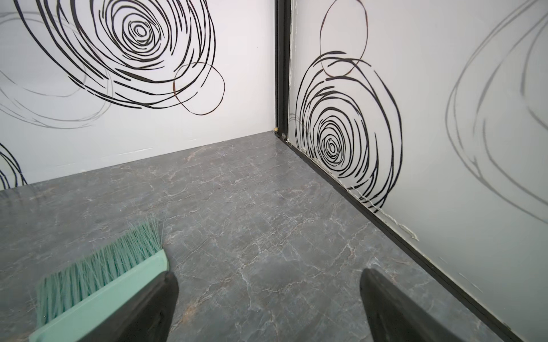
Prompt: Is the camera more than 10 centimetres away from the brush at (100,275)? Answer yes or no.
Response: yes

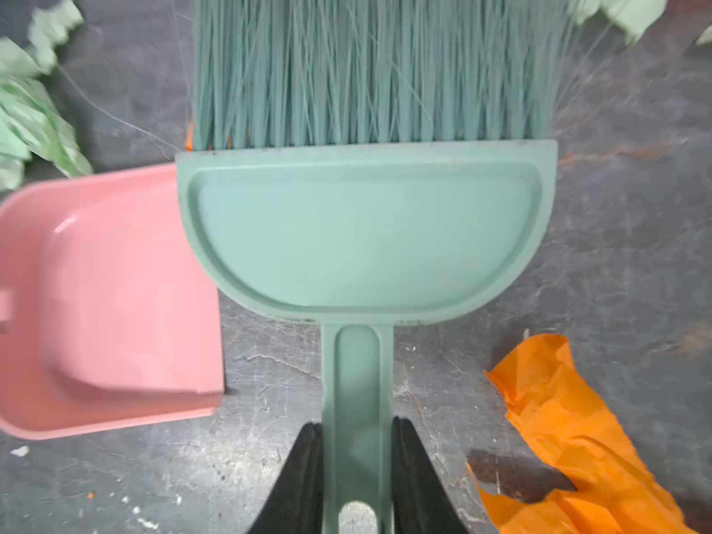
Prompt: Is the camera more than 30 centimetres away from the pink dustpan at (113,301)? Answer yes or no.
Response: no

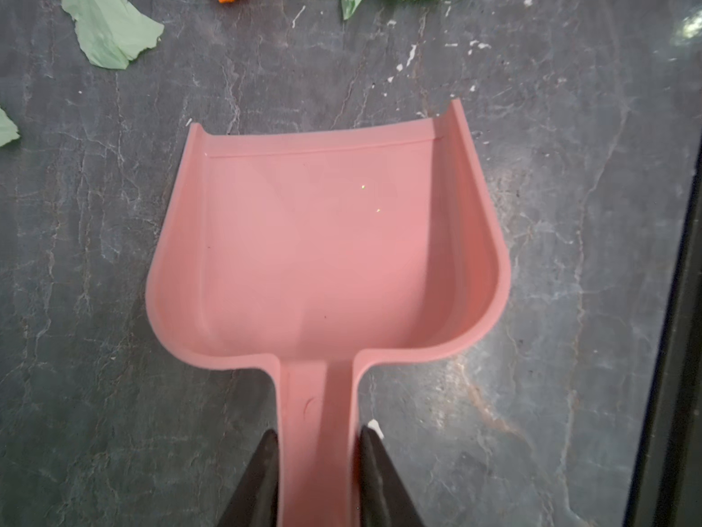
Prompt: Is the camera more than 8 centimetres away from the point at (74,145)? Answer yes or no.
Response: yes

